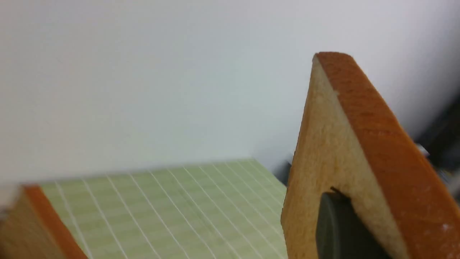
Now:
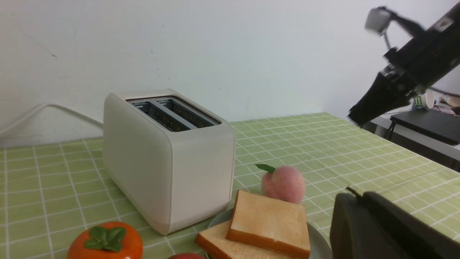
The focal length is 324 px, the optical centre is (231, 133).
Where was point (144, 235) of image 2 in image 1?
out of view
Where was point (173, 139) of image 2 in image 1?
out of view
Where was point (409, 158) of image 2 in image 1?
hidden
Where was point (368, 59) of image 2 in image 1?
hidden
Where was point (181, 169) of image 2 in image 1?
out of view
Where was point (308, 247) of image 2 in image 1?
out of view
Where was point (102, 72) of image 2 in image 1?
out of view
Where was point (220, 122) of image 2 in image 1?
out of view
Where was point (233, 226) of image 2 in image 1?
out of view
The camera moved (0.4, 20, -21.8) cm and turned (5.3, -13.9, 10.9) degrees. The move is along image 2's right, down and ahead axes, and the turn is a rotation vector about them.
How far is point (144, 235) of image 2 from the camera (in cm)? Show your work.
Match in image 1: out of view, so can't triangulate
Depth ≈ 47.0 cm
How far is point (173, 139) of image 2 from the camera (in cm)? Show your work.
Match in image 1: out of view, so can't triangulate
Depth ≈ 41.8 cm
